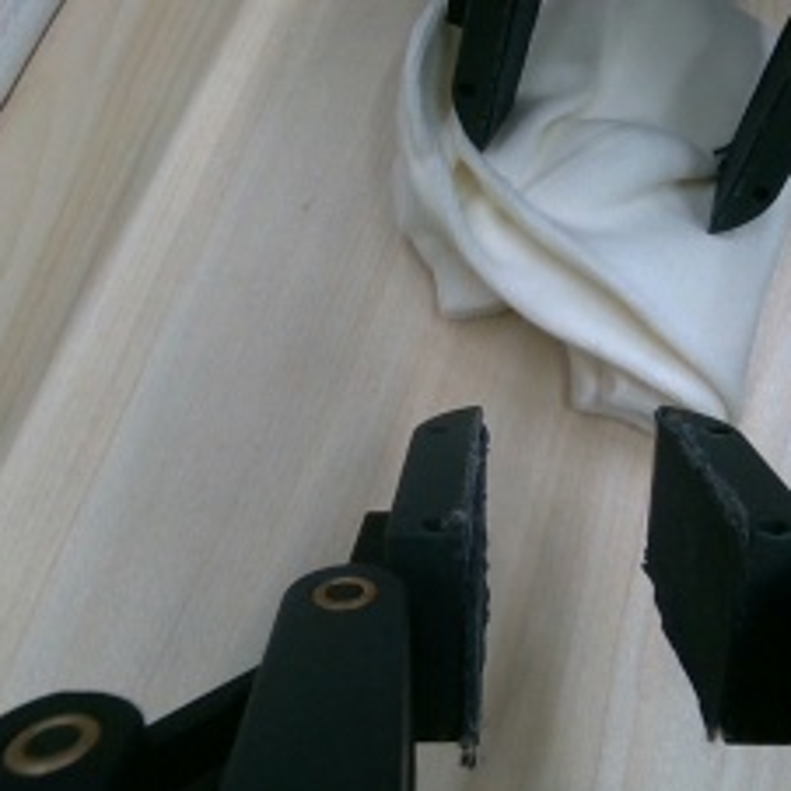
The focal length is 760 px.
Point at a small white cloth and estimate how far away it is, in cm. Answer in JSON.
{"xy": [551, 222], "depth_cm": 13.8}
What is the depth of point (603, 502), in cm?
15.2
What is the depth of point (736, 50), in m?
0.16
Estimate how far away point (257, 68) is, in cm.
17.5
